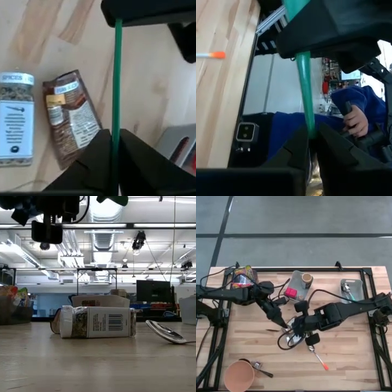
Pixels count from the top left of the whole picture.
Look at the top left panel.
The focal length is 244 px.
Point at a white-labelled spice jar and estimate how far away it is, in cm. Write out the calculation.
Location: (13, 120)
Opposite edges: (12, 165), (15, 72)
Size in the image = sqrt((15 - 12)^2 + (165 - 72)^2) = 93 px
Real size: about 10.4 cm
Depth = focal length * real size / size in the image = 244 * 10.4 / 93 = 27.3 cm
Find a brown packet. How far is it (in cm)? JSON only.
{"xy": [72, 118], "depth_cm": 32.7}
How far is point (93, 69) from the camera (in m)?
0.360
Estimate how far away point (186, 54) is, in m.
0.183
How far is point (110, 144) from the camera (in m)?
0.089
